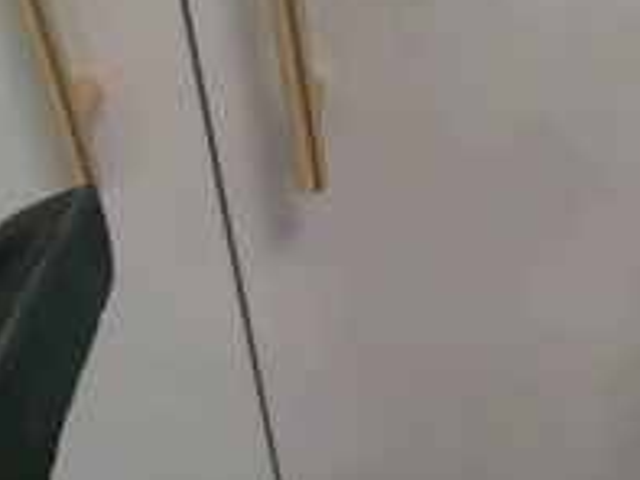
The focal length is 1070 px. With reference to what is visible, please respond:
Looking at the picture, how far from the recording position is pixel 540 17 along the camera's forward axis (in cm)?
33.8

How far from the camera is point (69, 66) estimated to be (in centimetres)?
37.2

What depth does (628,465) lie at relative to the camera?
496 mm

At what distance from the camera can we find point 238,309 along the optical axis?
447 mm

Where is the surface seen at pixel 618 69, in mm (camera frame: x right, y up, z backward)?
(101, 58, -349)

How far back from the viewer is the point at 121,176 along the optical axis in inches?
15.93

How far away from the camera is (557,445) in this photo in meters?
0.491

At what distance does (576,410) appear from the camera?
18.55 inches

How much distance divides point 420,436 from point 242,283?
0.403 ft

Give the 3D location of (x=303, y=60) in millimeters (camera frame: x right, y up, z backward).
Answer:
(-4, 58, -342)

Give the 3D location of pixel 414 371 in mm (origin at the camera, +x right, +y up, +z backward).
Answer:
(42, -58, -464)

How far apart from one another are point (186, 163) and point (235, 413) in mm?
149

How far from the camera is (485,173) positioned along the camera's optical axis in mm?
385

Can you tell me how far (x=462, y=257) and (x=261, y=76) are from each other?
0.110 meters

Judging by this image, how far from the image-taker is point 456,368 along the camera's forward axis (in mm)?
460
